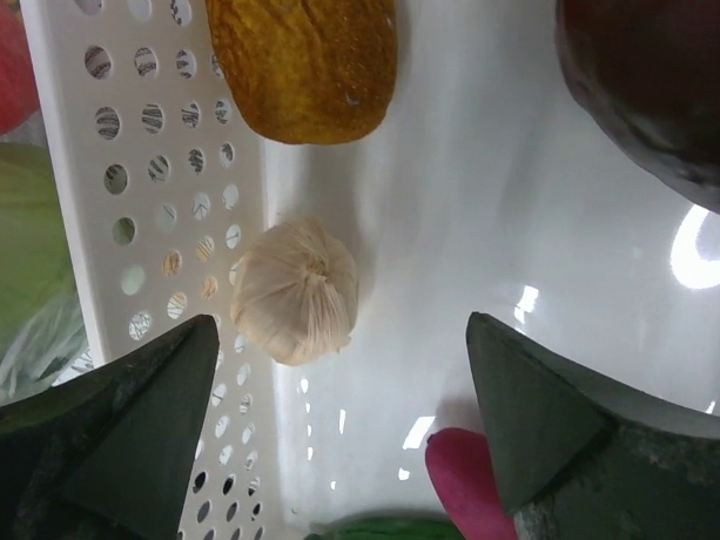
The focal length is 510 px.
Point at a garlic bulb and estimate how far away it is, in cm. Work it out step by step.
Position in the image: (294, 290)
Edges: (248, 249), (349, 338)
Size in pixels = sqrt((349 - 248)**2 + (338 - 249)**2) = 135 px
Physical size ~ 4.7 cm
Depth = focal length * physical size / size in pixels = 510 * 4.7 / 135 = 17.8 cm
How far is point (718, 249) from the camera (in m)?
0.145
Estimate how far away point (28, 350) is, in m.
0.185
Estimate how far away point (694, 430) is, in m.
0.064
